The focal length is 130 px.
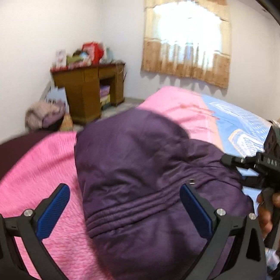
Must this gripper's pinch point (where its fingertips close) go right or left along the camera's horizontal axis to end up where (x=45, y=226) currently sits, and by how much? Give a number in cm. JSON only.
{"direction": "left", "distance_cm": 4.0}

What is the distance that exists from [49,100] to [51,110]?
1.012ft

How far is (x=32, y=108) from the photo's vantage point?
1.035 metres

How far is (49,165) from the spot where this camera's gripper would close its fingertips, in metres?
0.215

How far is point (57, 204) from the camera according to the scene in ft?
0.240

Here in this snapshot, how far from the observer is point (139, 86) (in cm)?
213.4

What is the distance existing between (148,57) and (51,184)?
2118 mm

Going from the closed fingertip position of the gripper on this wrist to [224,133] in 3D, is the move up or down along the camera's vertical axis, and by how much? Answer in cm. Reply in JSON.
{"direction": "up", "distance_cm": 7.4}

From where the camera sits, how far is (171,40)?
155.6cm

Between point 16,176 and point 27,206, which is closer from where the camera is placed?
point 27,206

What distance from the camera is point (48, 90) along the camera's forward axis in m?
1.298

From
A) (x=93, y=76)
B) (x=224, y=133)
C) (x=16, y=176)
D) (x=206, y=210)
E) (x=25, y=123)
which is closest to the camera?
(x=206, y=210)

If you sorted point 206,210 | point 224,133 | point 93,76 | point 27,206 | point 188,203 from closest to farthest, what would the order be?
point 206,210 < point 188,203 < point 27,206 < point 224,133 < point 93,76

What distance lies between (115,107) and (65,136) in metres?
1.825

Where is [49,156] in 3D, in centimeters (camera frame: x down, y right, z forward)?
(3.6, -21.4, 26.2)

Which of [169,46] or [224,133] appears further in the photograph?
[169,46]

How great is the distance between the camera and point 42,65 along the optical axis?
42.91 inches

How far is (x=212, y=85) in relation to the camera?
1773 millimetres

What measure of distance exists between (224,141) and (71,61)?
1672 mm

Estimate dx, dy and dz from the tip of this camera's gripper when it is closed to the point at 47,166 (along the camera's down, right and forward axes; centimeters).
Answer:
(1.5, -18.6, 10.9)

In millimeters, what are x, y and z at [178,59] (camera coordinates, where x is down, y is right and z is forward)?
(-1214, 607, 1690)

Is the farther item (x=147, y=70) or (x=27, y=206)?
(x=147, y=70)

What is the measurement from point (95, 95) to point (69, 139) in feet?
4.523

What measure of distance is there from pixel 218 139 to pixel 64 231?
50.4cm

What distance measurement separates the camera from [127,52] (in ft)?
6.109

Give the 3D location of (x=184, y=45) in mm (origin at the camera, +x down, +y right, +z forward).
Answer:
(-1413, 702, 1548)

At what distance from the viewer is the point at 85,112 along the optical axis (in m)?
1.435
